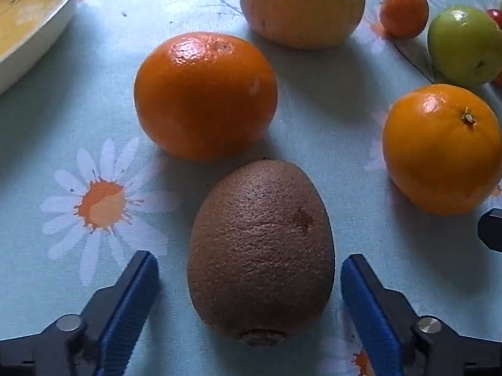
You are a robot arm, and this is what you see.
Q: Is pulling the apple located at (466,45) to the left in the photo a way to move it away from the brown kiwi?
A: no
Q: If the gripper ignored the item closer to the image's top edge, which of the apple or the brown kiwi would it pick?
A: the brown kiwi
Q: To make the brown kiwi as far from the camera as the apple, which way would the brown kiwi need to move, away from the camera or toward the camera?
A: away from the camera
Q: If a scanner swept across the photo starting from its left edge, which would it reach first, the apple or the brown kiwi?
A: the brown kiwi
